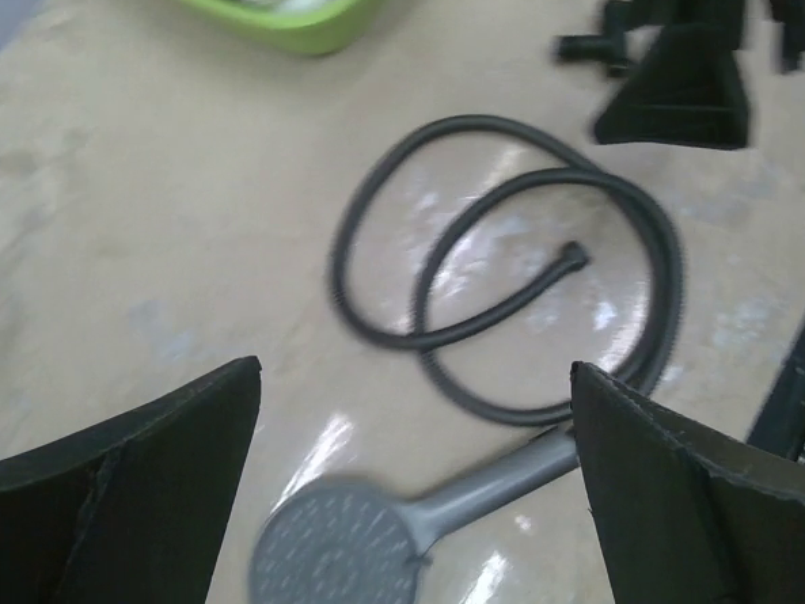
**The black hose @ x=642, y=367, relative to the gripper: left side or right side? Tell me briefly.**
Going by the photo, right.

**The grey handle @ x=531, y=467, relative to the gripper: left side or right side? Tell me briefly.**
Going by the photo, right.

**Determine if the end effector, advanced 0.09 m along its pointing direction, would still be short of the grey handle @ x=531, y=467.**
No.

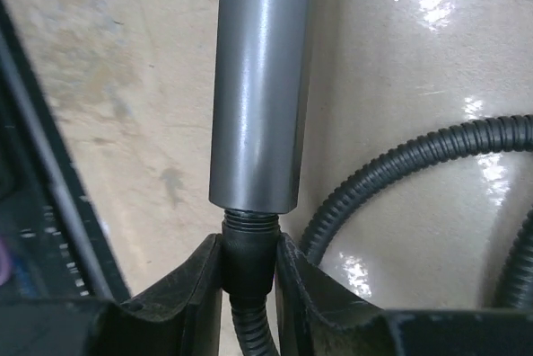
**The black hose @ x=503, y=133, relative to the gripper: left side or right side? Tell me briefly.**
Going by the photo, right.

